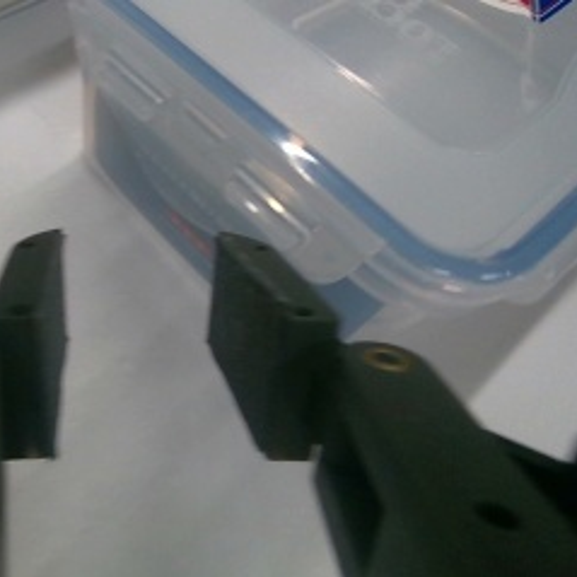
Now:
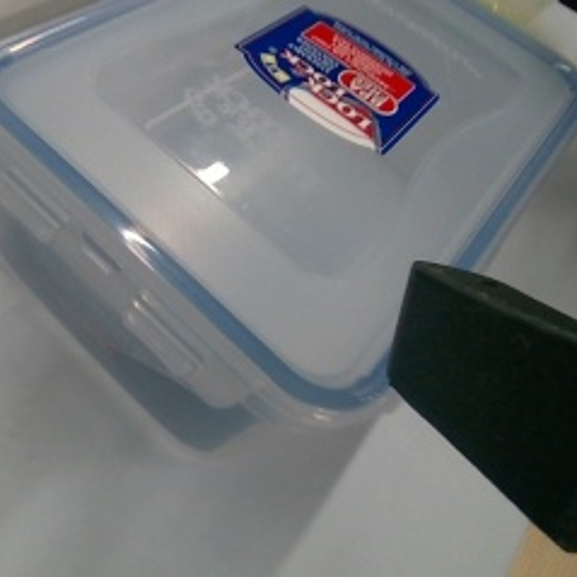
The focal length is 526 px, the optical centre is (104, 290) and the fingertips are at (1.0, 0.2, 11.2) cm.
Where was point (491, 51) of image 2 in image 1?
out of view
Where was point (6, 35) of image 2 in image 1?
out of view
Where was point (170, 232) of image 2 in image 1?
[279, 99]
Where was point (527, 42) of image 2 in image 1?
out of view
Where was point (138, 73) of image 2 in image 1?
out of view
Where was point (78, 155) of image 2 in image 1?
[181, 33]
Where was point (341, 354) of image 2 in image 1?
[477, 227]
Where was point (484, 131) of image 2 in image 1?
out of view
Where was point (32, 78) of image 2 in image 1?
out of view
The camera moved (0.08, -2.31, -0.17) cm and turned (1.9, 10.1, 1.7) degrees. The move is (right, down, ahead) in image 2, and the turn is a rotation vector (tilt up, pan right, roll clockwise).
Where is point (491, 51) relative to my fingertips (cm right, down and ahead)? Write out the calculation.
In image 1: out of view, so can't triangulate
Depth by eye: about 18.5 cm
Right of the camera: about 13.8 cm
Down from the camera: about -8.5 cm
From the fingertips = (right, down, depth) - fingertips = (13.8, -8.5, 18.5) - (1.0, 0.2, 11.2) = (12.8, -8.7, 7.3) cm
Between the fingers? no
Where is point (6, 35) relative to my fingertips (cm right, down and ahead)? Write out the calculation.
In image 1: out of view, so can't triangulate
Depth by eye: about 22.9 cm
Right of the camera = (x - centre x) * depth / focal length = (6 - 104) * 22.9 / 526 = -4.3 cm
Down from the camera = (y - centre y) * depth / focal length = (35 - 290) * 22.9 / 526 = -11.1 cm
From the fingertips = (right, down, depth) - fingertips = (-4.3, -11.1, 22.9) - (1.0, 0.2, 11.2) = (-5.3, -11.3, 11.7) cm
Between the fingers? no
